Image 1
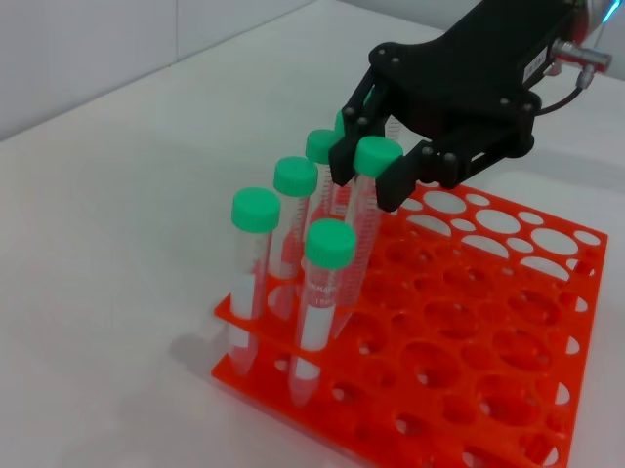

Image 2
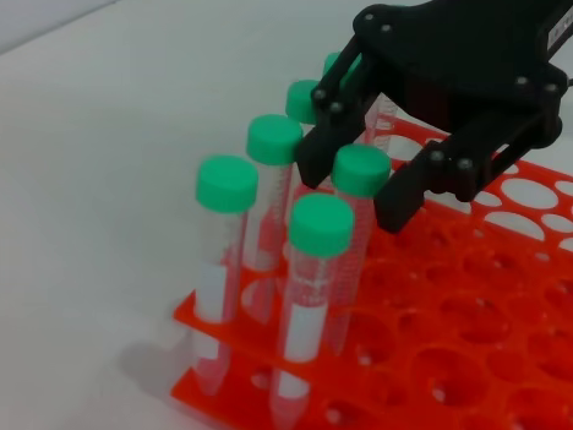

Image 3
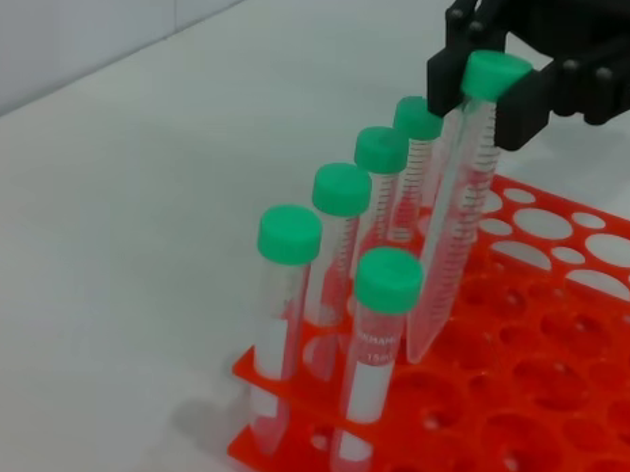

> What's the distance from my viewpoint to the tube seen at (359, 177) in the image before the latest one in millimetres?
264 mm
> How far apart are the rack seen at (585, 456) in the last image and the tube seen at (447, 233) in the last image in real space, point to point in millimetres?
92 mm
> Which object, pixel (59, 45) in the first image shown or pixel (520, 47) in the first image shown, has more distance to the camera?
pixel (59, 45) in the first image shown
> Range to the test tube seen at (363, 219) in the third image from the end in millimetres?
283 mm
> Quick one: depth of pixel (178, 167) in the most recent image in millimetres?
510 mm
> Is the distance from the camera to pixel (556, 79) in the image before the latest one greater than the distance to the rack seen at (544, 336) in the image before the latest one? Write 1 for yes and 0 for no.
0
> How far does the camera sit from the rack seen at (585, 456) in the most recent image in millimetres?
288 mm
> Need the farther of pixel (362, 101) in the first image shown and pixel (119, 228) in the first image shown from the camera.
pixel (119, 228) in the first image shown
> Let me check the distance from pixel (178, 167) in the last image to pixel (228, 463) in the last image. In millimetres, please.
230 mm
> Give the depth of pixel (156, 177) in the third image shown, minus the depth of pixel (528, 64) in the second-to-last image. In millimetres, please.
235 mm
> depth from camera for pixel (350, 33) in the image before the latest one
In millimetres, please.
655 mm
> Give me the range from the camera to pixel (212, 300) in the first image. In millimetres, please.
368 mm
